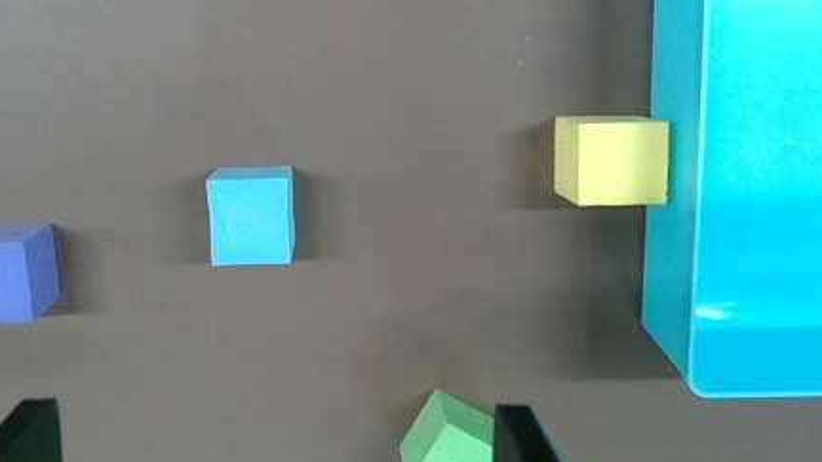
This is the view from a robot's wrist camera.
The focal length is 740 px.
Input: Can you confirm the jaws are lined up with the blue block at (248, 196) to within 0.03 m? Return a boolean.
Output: False
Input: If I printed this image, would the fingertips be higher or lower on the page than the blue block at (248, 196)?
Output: Lower
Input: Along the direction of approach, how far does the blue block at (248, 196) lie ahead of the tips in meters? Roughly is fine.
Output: 0.36
